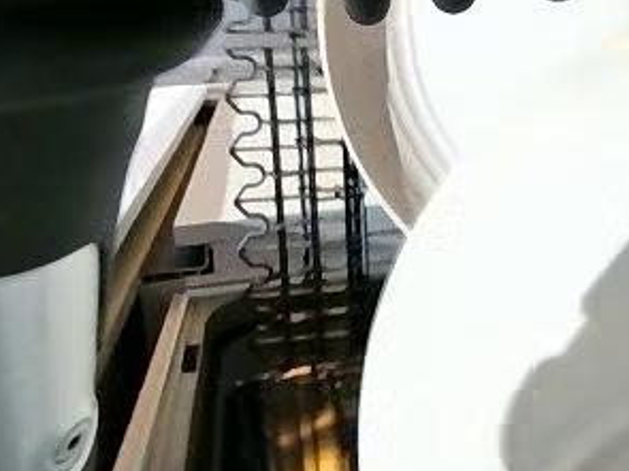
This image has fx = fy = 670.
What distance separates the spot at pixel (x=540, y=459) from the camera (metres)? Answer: 0.133
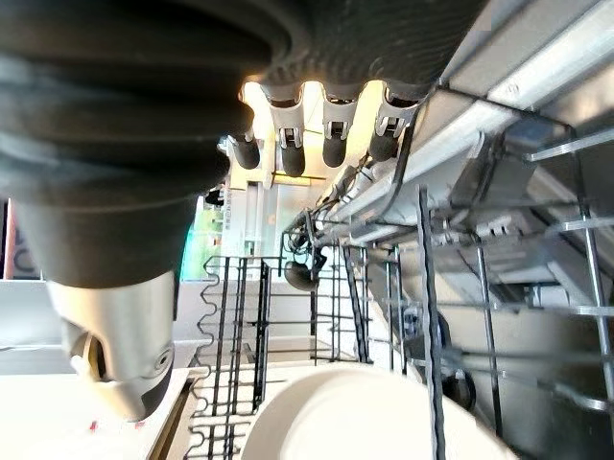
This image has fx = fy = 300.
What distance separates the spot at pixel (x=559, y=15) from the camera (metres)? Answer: 0.162
